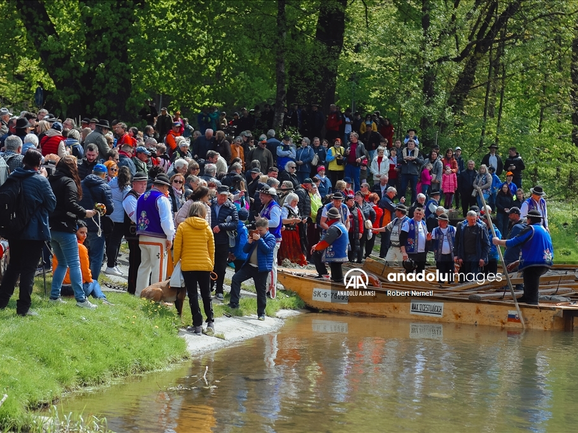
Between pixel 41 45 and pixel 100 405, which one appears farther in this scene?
pixel 41 45

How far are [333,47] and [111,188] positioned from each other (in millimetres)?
16954

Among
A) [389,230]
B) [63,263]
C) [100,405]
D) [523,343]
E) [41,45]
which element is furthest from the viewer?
[41,45]

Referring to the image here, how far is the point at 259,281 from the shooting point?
15.5 m

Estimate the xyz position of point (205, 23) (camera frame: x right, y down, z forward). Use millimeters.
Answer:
(-2871, -6616, 29462)

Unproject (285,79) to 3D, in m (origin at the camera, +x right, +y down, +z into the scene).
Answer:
(-0.12, -4.85, 30.48)

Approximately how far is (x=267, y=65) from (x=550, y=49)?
36.3 ft

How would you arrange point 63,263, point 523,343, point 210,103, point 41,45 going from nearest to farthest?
point 63,263, point 523,343, point 41,45, point 210,103

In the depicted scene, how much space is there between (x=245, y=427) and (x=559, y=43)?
93.7 feet

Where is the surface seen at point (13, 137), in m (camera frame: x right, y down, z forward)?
(-4.34, -1.25, 13.51)

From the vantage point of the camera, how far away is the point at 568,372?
12.6 m

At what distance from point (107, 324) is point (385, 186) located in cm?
1474

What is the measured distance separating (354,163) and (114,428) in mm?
17606

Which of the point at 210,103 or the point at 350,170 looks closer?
the point at 350,170

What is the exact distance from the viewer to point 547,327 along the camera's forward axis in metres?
16.7

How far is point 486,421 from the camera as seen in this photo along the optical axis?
9.68 metres

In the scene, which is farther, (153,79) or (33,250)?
(153,79)

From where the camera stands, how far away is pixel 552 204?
34807mm

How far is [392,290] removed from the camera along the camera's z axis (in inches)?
716

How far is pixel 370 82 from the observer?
103 feet

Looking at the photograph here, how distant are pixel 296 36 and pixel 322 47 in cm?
116

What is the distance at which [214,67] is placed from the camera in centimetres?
3031

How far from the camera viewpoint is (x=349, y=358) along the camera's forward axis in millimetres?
13094
